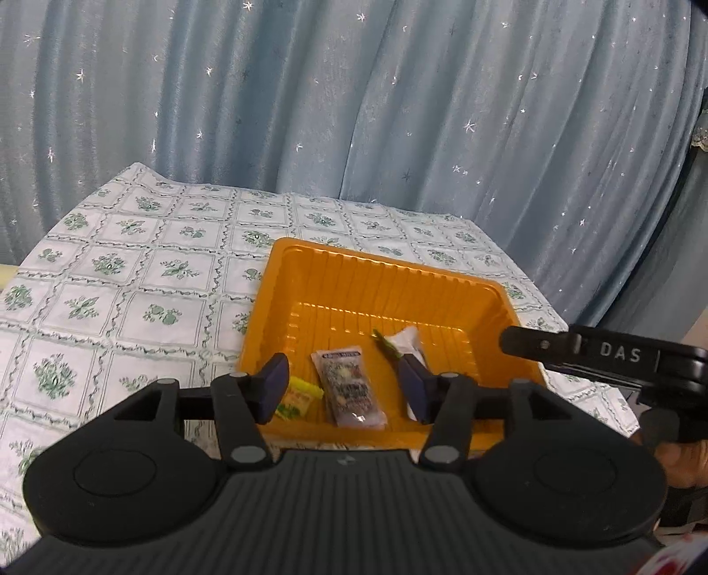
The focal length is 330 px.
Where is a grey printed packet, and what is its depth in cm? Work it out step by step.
Pixel: (350, 387)
Opposite edges: (325, 399), (369, 382)
Size in pixels = √((369 − 325)² + (399 − 382)²) = 47 px
True size ≈ 4.0 cm
Distance = focal length × true size / size in pixels = 330 × 4.0 / 47 = 28.1 cm
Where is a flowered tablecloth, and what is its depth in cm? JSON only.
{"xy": [111, 288], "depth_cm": 30.3}
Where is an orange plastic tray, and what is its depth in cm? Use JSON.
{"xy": [390, 274], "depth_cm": 35.5}
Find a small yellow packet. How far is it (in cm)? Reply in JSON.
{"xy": [299, 398], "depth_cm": 26.4}
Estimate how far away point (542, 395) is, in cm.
7.9
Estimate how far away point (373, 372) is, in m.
0.314
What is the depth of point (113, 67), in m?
0.406
